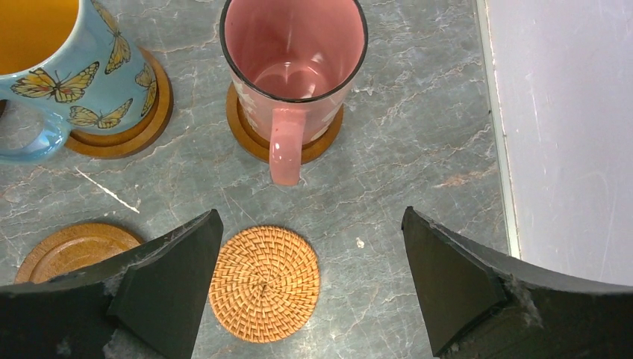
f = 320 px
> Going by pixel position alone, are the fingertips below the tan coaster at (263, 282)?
no
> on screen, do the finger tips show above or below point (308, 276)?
above
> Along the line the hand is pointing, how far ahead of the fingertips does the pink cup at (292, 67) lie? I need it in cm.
~18.6 cm
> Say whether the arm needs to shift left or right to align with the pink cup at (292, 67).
left
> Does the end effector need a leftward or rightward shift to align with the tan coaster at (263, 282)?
left
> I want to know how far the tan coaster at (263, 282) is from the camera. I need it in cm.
~28.2 cm
